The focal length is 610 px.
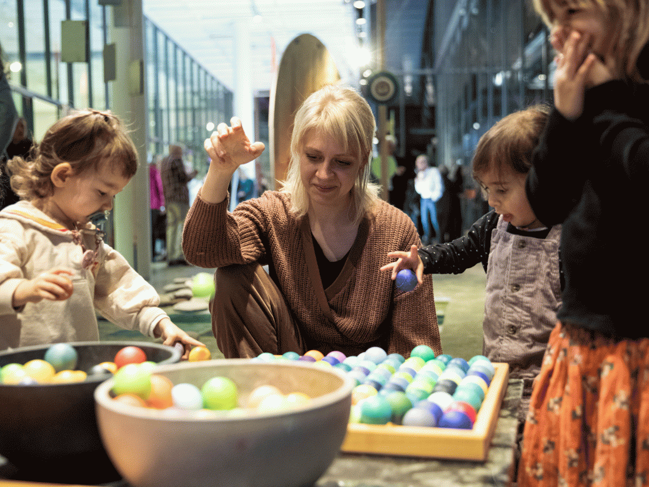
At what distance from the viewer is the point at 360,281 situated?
1892 mm

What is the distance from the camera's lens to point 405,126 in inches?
627

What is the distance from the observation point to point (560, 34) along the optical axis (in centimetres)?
104

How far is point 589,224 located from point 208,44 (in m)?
14.9

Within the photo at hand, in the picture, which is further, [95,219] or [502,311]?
[95,219]

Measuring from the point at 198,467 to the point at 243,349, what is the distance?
1274mm

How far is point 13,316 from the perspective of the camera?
53.3 inches

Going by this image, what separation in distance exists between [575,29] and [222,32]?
45.9 feet

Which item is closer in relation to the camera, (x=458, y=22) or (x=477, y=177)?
(x=477, y=177)

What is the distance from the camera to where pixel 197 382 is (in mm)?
788

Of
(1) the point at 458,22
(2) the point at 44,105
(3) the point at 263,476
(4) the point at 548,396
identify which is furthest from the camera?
(1) the point at 458,22

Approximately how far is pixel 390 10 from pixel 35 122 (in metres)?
9.97

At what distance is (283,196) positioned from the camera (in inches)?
80.5

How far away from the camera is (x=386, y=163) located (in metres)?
5.70

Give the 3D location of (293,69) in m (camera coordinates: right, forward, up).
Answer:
(-0.15, 2.87, 0.81)

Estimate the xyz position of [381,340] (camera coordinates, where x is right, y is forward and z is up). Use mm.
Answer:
(185, 1968, -311)

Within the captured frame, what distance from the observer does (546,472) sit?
105 centimetres

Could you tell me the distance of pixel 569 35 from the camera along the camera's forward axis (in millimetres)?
1015

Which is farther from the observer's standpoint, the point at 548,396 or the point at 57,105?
the point at 57,105

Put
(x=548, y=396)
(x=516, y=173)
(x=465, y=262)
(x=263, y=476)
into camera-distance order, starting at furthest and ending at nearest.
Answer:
(x=465, y=262), (x=516, y=173), (x=548, y=396), (x=263, y=476)

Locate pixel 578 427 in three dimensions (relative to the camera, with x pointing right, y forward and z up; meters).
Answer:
(0.42, 1.02, -0.31)

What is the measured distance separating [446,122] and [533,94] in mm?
6891

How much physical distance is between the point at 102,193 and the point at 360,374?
78 cm
